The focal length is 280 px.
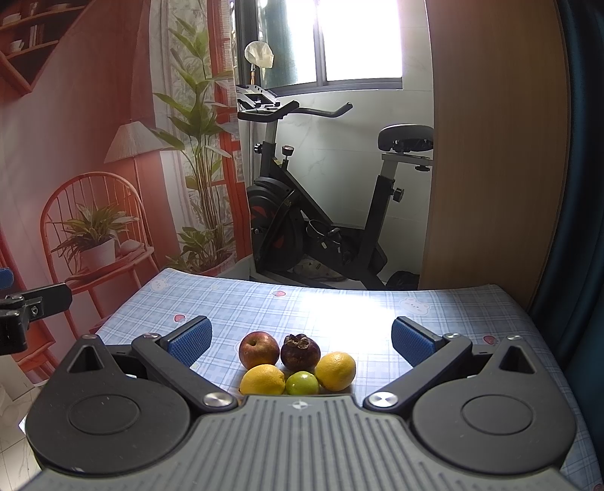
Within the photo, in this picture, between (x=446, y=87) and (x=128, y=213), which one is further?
(x=128, y=213)

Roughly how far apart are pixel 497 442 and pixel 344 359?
0.352 m

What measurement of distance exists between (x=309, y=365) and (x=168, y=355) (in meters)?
0.348

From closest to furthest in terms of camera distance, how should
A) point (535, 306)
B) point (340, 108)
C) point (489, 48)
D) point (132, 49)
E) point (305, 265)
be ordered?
point (489, 48) → point (535, 306) → point (132, 49) → point (340, 108) → point (305, 265)

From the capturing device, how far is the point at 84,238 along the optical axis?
74.2 cm

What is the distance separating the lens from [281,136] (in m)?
1.475

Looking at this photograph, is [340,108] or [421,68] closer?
[421,68]

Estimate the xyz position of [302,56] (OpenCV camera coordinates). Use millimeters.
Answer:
(12, -1121, 1349)

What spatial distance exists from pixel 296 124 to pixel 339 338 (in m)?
1.248

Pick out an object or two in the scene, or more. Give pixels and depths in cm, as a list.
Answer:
- round red apple (259, 349): 39.2 cm
- yellow lemon (262, 380): 34.5 cm
- blue checked tablecloth (340, 306): 55.8 cm
- round orange (335, 370): 35.4 cm

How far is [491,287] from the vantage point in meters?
0.552

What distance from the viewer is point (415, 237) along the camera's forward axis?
50.15 inches

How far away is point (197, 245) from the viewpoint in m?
1.137

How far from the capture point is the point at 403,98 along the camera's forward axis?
3.374ft

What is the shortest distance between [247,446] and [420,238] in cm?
135.5

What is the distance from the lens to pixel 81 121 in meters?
0.621

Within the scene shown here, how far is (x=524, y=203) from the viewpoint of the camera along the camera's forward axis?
0.453 m

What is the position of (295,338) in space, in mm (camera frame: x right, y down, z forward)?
(-8, 129, 402)
